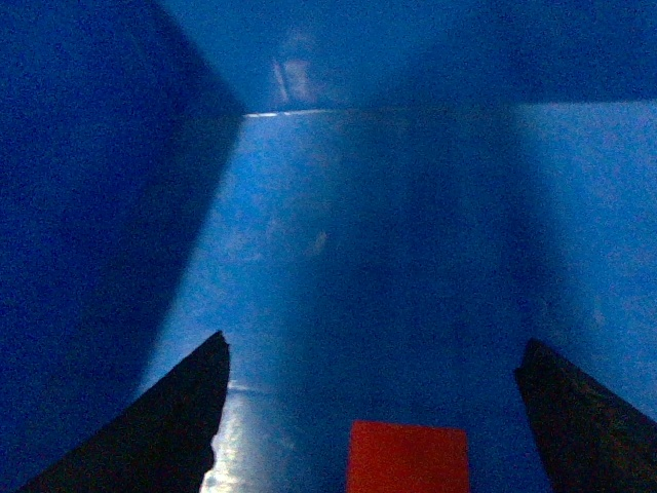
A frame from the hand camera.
1. How far do you have to raise or lower the gripper, in its own frame, to point straight at the red magnetic block?
3.5 centimeters down.
2. How far is the red magnetic block from where the picture was taken?
11.4 centimeters.
3. How far to the side of the end effector does the red magnetic block lie?
0.7 centimeters right.
